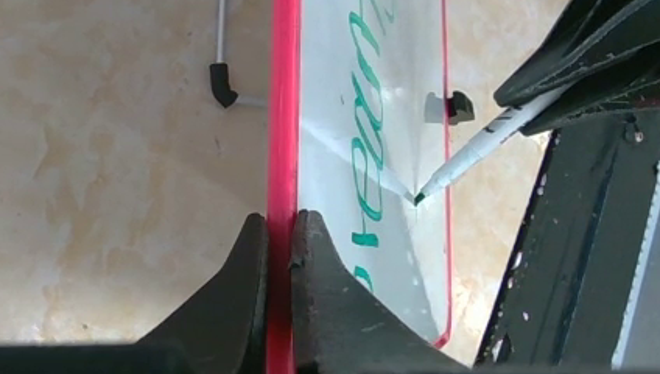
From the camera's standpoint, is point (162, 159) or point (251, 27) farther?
point (251, 27)

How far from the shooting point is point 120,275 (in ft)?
1.14

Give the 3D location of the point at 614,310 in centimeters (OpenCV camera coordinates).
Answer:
(21.9, 9.5, 54.3)

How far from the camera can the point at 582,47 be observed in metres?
0.26

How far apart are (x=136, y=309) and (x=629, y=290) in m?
0.40

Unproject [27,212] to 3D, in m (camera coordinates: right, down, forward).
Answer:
(-0.151, 0.013, 0.327)

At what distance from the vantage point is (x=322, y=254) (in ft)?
0.38

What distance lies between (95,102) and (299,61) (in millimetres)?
237

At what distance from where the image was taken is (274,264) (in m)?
0.11

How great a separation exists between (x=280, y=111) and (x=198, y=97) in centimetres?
25.2

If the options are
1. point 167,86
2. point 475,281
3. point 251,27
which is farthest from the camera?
point 475,281

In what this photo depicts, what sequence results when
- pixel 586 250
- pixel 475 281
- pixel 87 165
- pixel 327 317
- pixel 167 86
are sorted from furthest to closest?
pixel 586 250
pixel 475 281
pixel 167 86
pixel 87 165
pixel 327 317

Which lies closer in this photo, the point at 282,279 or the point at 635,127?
the point at 282,279

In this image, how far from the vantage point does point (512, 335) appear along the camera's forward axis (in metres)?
0.49

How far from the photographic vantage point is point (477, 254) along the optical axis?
19.02 inches

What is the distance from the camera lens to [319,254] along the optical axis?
11.5 cm

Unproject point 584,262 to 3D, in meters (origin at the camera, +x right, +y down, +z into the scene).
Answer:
(0.194, 0.057, 0.534)

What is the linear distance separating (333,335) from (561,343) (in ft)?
1.54

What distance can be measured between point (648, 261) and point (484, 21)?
0.24m

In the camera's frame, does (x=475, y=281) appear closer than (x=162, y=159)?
No

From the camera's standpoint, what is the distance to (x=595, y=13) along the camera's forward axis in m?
0.27

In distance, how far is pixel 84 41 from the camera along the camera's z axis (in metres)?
0.35

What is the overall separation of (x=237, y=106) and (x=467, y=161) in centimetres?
15.4
